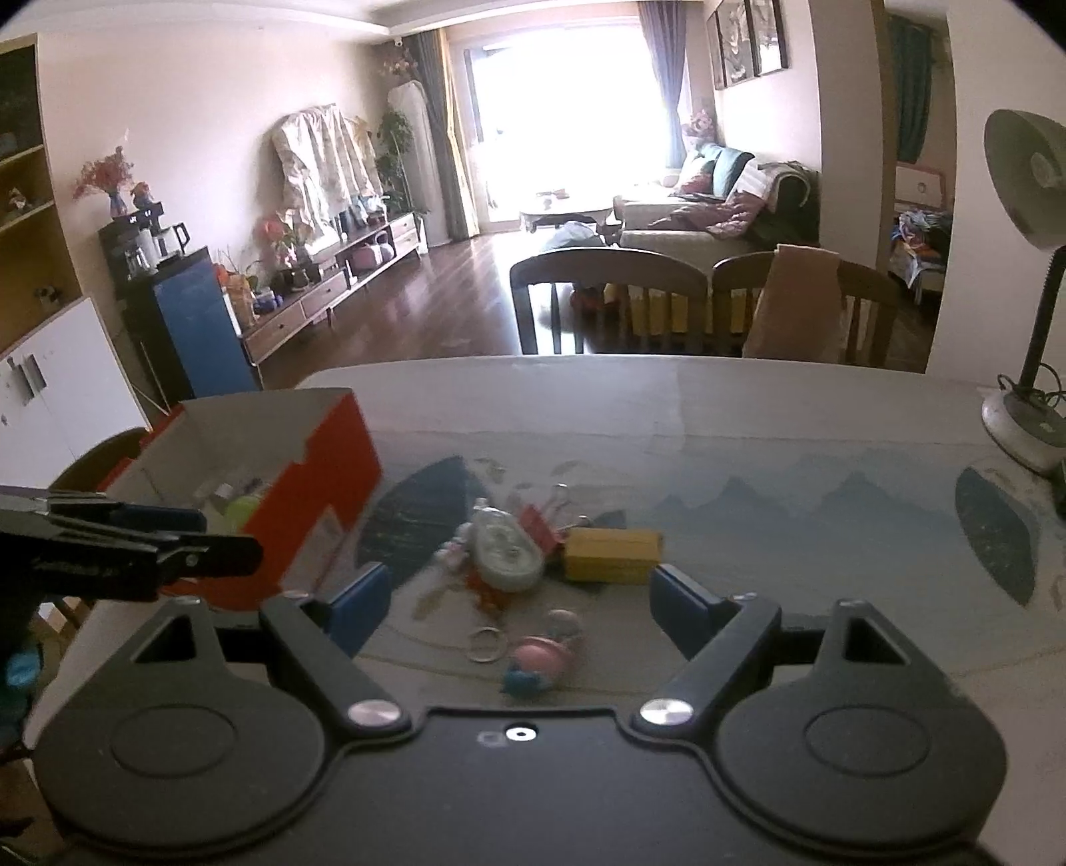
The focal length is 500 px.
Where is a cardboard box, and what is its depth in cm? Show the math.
Position in the image: (593, 554)
Edges: (563, 553), (661, 557)
Apparent span = sqrt((661 - 563)^2 + (557 - 553)^2) = 98 px
Physical span ≈ 7.2 cm
Distance = focal length * physical span / apparent span = 500 * 7.2 / 98 = 36.7 cm
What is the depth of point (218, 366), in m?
2.146
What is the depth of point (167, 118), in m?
1.737
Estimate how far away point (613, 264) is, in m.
1.006
